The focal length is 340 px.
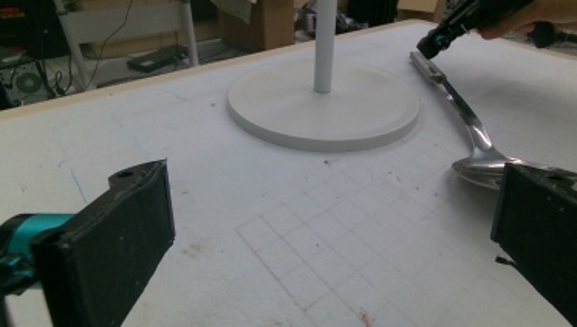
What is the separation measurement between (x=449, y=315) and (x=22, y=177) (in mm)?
314

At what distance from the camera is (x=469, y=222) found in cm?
22.8

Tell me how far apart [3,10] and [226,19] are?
4.299 ft

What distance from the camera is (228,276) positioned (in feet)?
0.639

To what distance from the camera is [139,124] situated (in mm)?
332

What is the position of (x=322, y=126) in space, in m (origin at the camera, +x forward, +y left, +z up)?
(0.309, -0.031, 0.034)

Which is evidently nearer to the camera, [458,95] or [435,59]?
[458,95]

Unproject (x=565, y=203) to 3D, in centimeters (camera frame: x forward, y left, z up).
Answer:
(6.8, -5.8, -0.8)

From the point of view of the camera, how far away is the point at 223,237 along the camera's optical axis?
218mm

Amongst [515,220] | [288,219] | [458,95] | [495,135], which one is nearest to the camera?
[515,220]

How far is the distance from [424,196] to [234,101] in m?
0.207

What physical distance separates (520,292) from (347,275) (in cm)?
9.7

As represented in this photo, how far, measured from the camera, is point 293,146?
0.979 feet

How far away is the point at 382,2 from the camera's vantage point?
275.4cm

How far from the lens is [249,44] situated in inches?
93.03

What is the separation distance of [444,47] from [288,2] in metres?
2.064

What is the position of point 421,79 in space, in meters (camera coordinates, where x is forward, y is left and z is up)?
(0.430, -0.174, 0.109)

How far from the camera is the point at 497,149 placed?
29.9 cm

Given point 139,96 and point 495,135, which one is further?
point 139,96

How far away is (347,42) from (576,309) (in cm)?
53.9

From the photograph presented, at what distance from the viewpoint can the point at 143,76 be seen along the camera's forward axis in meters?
2.028

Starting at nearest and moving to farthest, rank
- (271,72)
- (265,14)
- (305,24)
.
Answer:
1. (271,72)
2. (265,14)
3. (305,24)
